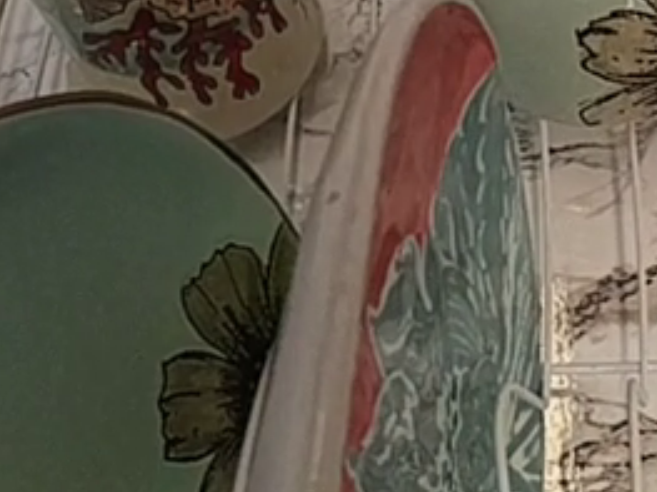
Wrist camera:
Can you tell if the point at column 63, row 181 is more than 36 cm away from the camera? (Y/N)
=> N
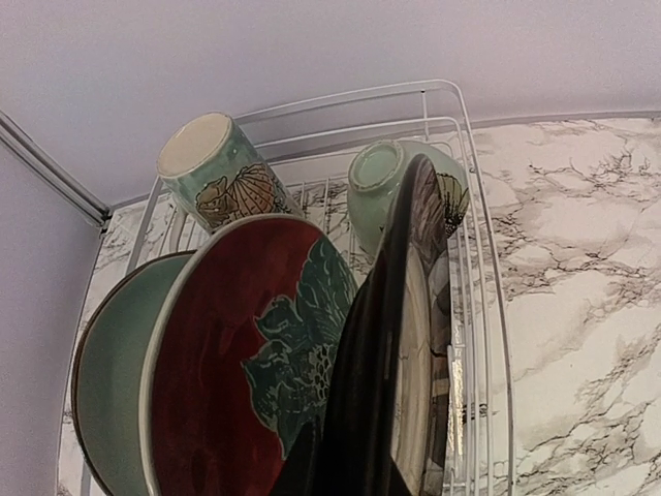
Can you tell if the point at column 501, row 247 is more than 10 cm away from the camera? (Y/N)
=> Y
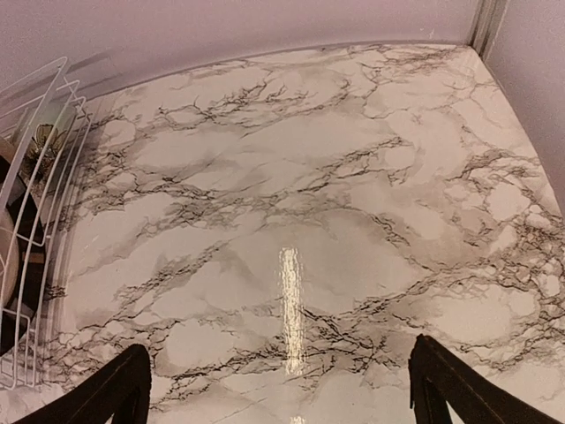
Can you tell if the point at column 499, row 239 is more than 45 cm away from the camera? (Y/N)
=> N
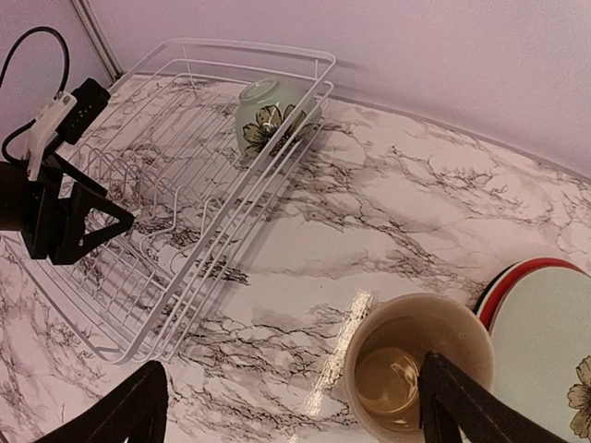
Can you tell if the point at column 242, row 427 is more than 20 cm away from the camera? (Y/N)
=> Y
